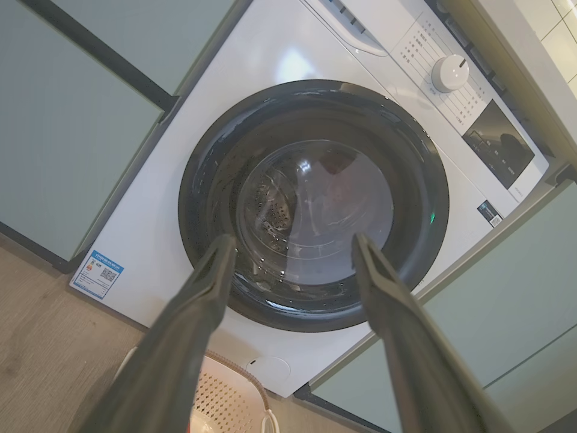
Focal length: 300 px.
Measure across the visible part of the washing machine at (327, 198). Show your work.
Real size ~ 59.1 cm
Edges: (185, 101), (438, 274)
Apparent size = sqrt((438 - 185)**2 + (274 - 101)**2) = 306 px
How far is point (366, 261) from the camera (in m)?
0.091
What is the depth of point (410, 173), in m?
0.521
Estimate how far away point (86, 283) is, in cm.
62.1
